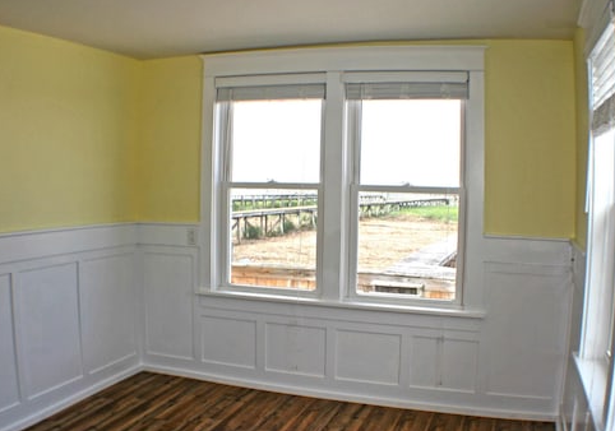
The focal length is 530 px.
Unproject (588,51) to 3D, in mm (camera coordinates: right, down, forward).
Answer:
(1314, -766, 2484)

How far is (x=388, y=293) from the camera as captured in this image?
3.84m

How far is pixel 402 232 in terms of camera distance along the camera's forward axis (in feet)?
12.4

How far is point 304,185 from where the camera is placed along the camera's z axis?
3936 mm

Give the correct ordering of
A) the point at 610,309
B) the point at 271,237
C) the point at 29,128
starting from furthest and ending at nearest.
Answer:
the point at 271,237
the point at 29,128
the point at 610,309

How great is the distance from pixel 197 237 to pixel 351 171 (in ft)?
4.39

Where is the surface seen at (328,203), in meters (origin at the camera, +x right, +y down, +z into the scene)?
(0.15, -0.09, 3.84)

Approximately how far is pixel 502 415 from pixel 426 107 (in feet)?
7.06

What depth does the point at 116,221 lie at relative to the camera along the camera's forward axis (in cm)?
415

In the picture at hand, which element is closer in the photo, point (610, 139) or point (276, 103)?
point (610, 139)

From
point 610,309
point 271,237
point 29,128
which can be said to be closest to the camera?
point 610,309

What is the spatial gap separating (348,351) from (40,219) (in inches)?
91.7

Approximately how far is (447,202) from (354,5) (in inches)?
59.9

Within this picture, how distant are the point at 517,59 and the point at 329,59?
4.12ft

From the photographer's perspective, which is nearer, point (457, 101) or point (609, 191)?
point (609, 191)

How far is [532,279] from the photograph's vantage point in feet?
11.6

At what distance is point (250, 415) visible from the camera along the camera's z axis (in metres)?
3.58

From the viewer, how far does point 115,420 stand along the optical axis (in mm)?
3468

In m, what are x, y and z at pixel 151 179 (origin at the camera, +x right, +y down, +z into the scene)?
(-1.29, -0.30, 4.32)

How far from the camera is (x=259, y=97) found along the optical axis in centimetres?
396

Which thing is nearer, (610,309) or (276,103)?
(610,309)

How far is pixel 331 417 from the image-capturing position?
11.7 feet

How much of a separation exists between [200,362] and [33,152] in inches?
79.3
